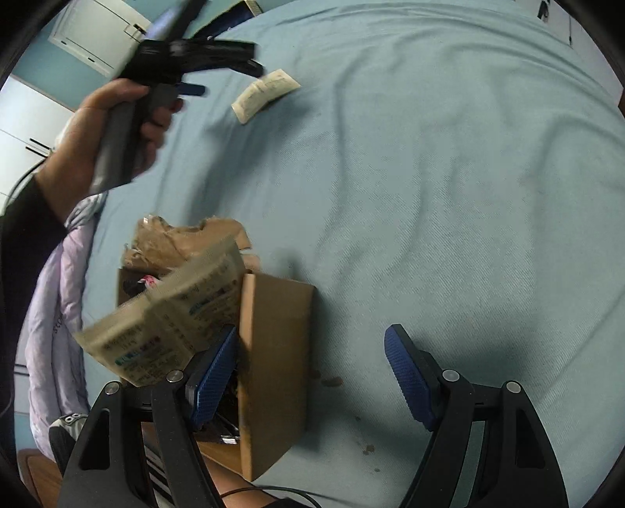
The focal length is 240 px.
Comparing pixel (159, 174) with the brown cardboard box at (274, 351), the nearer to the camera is the brown cardboard box at (274, 351).
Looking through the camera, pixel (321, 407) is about 149 millimetres away.
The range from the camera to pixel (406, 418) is 124 millimetres.
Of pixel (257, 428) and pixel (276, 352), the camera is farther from pixel (276, 352).
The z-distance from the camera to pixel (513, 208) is 119 millimetres.
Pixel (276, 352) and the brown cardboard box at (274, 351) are 3 millimetres apart.
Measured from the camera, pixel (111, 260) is 345 millimetres away.
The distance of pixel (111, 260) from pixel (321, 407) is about 454 millimetres.
